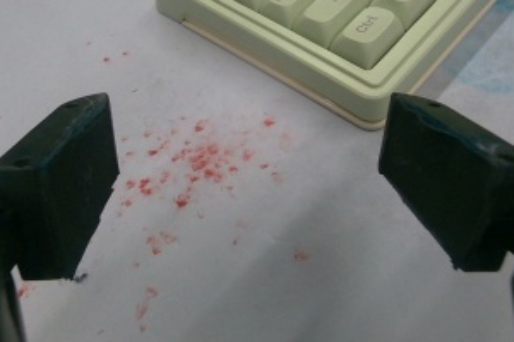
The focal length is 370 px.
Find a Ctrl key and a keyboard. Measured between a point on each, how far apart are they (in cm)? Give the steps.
Ctrl key: at (372, 33), depth: about 13.3 cm
Keyboard: at (343, 11), depth: about 14.2 cm
Gap across the image: about 1.3 cm
Depth gap = 14.2 - 13.3 = 0.9 cm
Straight-line distance = sqrt(gap across the image^2 + depth gap^2) = sqrt(1.3^2 + 0.9^2) = 1.6 cm
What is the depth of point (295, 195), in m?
0.141
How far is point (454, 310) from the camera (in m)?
0.110
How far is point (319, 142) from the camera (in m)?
0.150
